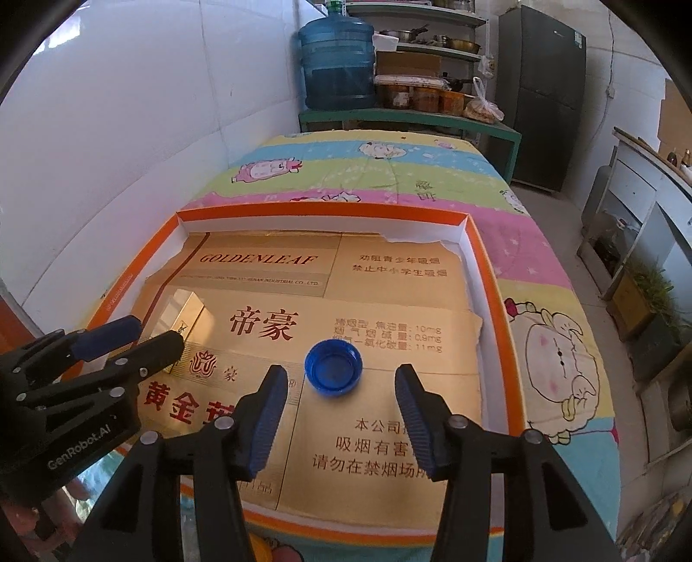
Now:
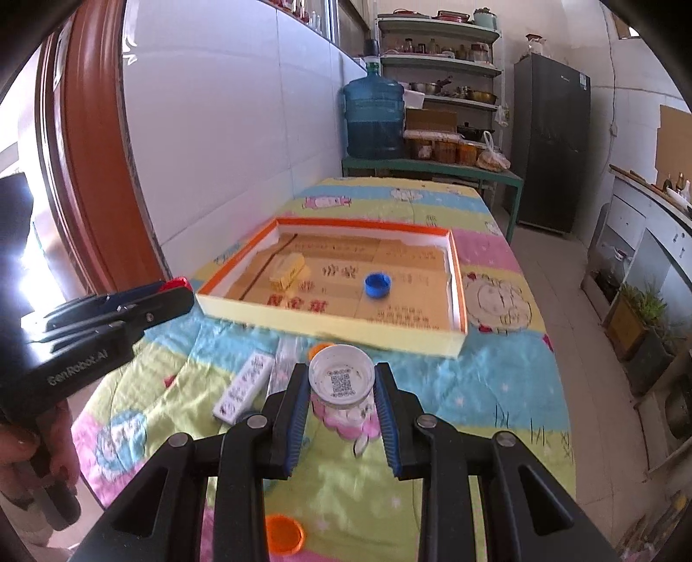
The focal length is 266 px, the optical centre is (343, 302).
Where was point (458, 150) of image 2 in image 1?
[442, 97]
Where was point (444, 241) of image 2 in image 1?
[456, 234]
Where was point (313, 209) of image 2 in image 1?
[244, 184]
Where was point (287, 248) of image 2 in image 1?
[187, 268]
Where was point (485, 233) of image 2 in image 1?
[508, 211]
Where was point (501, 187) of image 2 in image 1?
[484, 138]
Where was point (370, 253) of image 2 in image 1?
[323, 267]
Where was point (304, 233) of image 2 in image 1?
[219, 232]
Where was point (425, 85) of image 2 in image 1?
[398, 32]
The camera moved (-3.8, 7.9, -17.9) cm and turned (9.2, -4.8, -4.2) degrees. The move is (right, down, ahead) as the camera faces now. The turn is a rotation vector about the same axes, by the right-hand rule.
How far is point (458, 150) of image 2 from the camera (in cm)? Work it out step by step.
Same point in image 1: (442, 97)
Lens distortion: too large to triangulate
Depth ≈ 95.5 cm
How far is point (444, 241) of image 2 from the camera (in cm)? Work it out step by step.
Same point in image 1: (456, 234)
Lens distortion: too large to triangulate
Depth ≈ 39.0 cm
